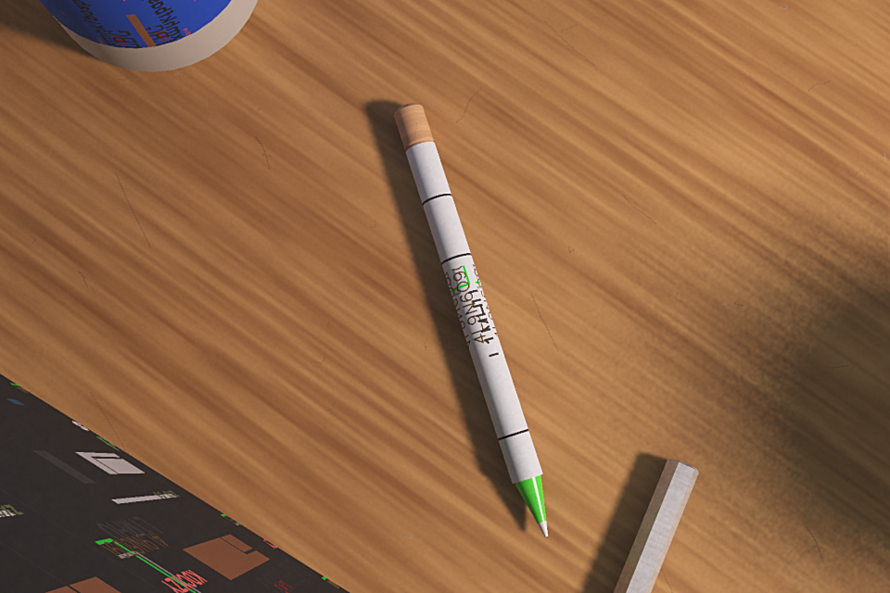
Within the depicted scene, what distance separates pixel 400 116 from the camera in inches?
9.94

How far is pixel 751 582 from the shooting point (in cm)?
24.1

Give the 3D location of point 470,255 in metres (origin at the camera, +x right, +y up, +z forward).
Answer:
(0.006, 0.010, 0.248)

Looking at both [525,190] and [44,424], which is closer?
[44,424]

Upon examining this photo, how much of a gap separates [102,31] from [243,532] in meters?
0.120

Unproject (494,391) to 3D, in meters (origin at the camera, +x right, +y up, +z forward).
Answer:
(0.012, -0.022, 0.241)

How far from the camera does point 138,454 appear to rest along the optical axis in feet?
0.806

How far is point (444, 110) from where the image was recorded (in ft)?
0.852

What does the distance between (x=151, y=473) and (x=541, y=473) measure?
0.090 m

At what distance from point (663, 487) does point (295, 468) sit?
0.087 metres

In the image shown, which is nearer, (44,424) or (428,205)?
(44,424)

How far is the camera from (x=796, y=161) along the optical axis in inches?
10.14

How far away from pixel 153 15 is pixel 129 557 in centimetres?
12.9

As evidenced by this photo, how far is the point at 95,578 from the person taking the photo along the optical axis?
0.135m

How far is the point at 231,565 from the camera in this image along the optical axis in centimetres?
19.2

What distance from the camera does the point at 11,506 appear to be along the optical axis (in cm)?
14.5

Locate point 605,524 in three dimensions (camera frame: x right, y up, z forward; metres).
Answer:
(0.038, -0.054, 0.243)

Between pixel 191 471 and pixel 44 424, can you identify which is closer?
pixel 44 424

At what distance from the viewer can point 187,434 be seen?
9.70 inches

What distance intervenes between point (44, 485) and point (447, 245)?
0.367ft
